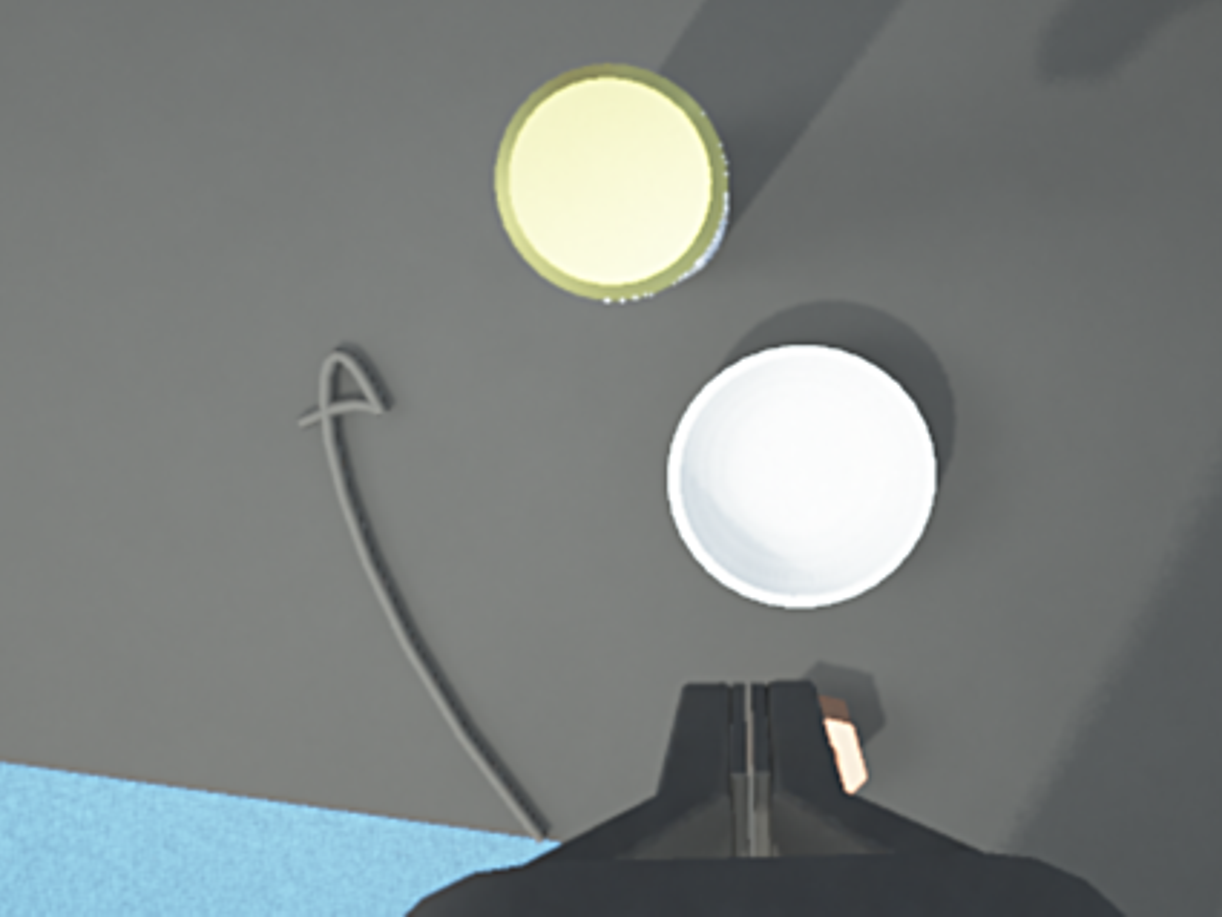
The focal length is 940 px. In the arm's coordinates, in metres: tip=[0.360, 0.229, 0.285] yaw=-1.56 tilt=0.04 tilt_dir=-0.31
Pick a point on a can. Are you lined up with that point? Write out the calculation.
Can: at (613, 182)
Going straight down, the gripper lands at: (735, 457)
Offset right in the image ≈ -0.027 m
Offset up in the image ≈ 0.092 m
Image right, in the arm's axes = (cos(yaw), sin(yaw)) = (cos(-1.56), sin(-1.56)) = (0.011, -1.000)
Image up, in the arm's axes = (-sin(yaw), cos(yaw)) = (1.000, 0.011)
Move = offset right × image right + offset up × image up = -0.027 × (0.011, -1.000) + 0.092 × (1.000, 0.011) = (0.092, 0.028) m
Goal = tip + move = (0.360, 0.229) + (0.092, 0.028) = (0.452, 0.257) m
Length of the move = √(0.092² + 0.028²) = 0.096 m
Lined up (within 0.02 m)? 0.096 ≥ 0.02, so no
